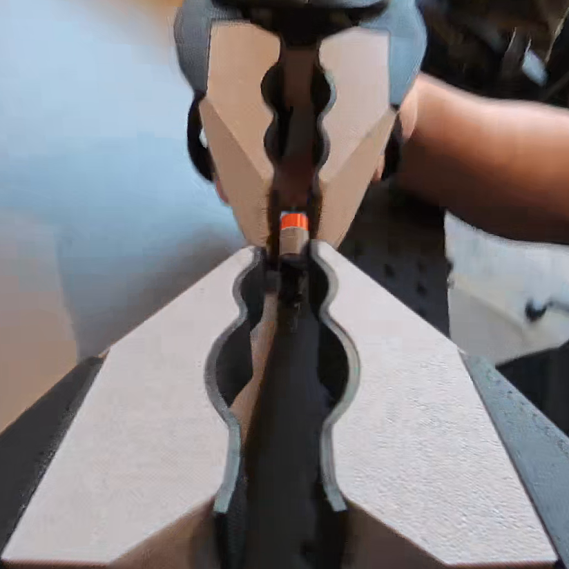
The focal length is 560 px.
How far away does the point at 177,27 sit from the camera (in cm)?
20.5

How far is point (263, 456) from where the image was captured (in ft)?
0.700

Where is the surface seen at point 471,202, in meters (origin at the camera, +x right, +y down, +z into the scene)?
(0.127, -0.055, 0.378)

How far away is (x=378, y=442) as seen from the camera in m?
0.079

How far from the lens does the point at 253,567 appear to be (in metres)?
0.183

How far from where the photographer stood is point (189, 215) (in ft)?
0.990

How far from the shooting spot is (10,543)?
6.6 cm

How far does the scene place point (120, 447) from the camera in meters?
0.079

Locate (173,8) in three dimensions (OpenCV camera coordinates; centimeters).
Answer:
(-8.6, -21.1, 43.5)

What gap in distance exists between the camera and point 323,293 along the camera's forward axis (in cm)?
11.8

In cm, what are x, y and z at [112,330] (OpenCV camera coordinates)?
(-7.3, 2.0, 23.4)

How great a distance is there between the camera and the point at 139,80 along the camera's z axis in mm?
353
